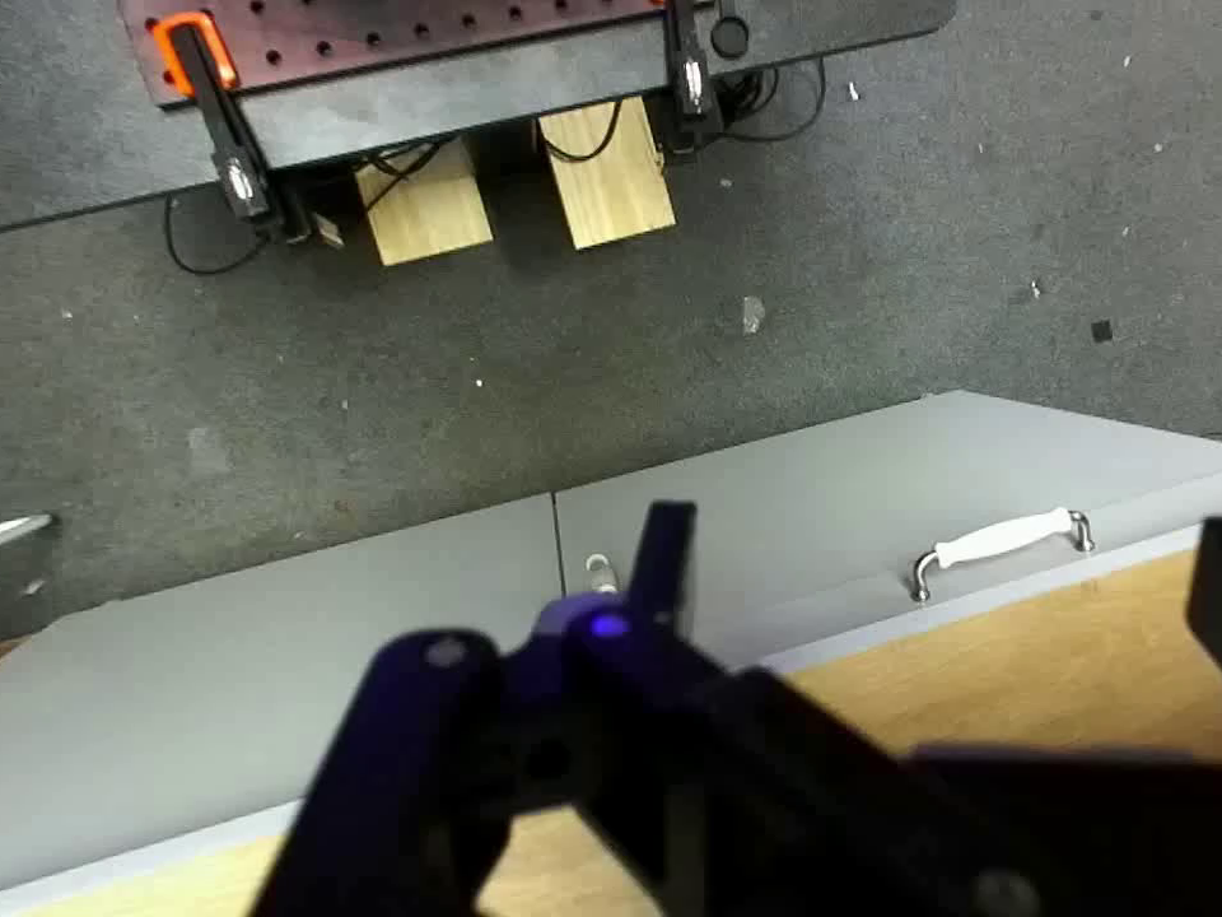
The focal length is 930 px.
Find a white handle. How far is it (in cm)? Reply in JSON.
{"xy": [998, 540], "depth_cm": 63.9}
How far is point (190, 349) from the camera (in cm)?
133.0
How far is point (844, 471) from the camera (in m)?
1.04
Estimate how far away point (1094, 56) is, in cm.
150.8
